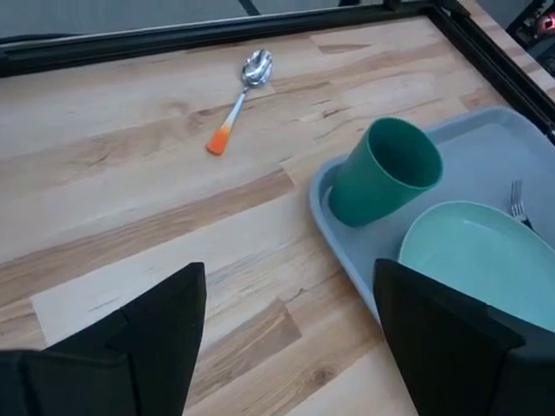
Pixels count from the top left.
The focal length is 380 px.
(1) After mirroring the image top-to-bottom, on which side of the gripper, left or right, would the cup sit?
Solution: right
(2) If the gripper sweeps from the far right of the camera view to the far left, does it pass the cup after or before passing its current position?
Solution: before
